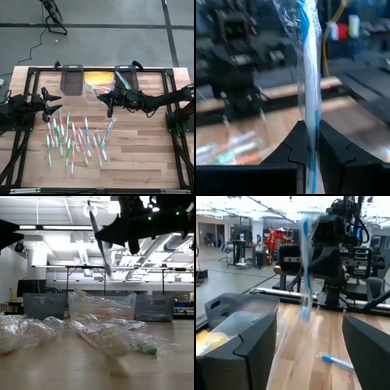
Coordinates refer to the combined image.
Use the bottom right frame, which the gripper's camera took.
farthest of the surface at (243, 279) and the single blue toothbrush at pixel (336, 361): the surface at (243, 279)
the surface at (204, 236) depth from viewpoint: 5.27 metres
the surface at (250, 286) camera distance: 4.01 metres
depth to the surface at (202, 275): 4.09 metres
